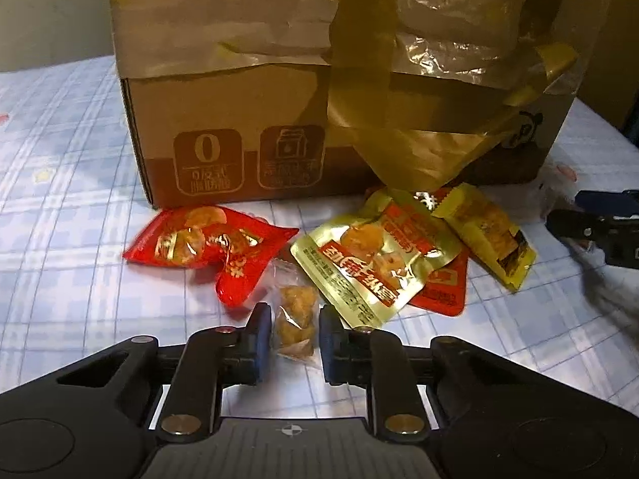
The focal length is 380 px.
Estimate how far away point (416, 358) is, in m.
0.089
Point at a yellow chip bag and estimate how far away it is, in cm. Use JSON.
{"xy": [371, 259], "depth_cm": 19.0}
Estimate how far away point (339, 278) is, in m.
0.184
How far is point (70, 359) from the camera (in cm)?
14.2
